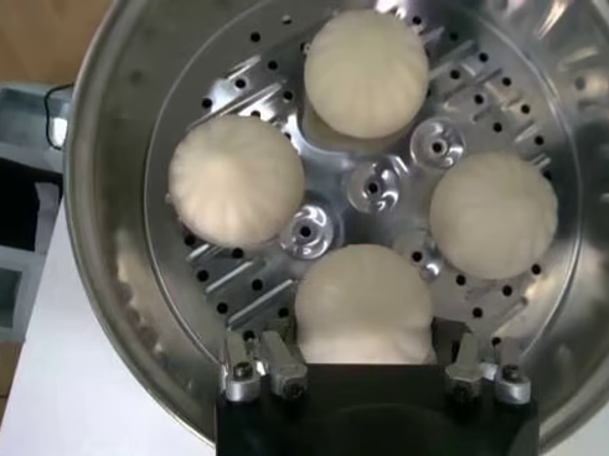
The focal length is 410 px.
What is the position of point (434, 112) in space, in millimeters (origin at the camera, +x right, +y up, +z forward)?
(87, 77, 262)

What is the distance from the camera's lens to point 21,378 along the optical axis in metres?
0.397

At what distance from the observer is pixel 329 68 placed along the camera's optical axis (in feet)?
0.760

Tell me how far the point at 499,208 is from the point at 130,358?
0.642 feet

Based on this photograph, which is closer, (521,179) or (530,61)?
(521,179)

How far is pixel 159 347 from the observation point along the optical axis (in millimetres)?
205

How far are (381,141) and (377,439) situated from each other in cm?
18.6

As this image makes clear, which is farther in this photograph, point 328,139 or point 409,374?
point 328,139

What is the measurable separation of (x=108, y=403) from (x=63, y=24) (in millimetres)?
1192

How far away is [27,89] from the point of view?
97.8 centimetres

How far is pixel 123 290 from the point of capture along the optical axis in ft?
0.668

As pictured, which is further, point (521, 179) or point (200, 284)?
point (200, 284)

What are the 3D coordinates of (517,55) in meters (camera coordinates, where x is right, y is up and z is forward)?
(0.142, 0.116, 0.257)

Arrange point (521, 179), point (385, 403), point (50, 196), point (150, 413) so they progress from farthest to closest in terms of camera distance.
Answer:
point (50, 196) → point (150, 413) → point (521, 179) → point (385, 403)

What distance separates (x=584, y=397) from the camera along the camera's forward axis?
0.574 feet

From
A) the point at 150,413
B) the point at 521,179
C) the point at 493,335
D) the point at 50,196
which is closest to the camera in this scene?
the point at 521,179

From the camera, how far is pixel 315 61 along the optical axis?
23.7 centimetres

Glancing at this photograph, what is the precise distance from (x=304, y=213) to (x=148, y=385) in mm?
130

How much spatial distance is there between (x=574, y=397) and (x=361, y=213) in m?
0.150

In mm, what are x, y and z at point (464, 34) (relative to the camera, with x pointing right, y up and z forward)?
(108, 131, 263)

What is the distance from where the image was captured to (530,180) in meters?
0.218

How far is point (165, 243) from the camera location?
0.255m

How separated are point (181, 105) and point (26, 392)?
316 millimetres
